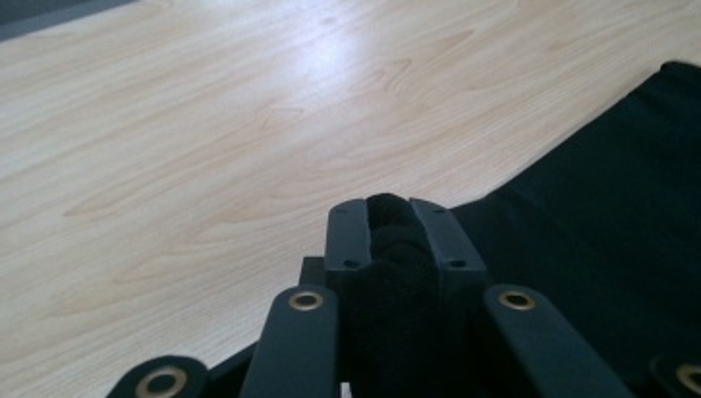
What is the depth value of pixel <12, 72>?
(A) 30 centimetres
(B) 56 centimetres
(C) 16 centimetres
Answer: A
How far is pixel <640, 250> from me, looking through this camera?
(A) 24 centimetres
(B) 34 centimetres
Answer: A
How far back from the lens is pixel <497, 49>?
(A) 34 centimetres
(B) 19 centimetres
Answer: A
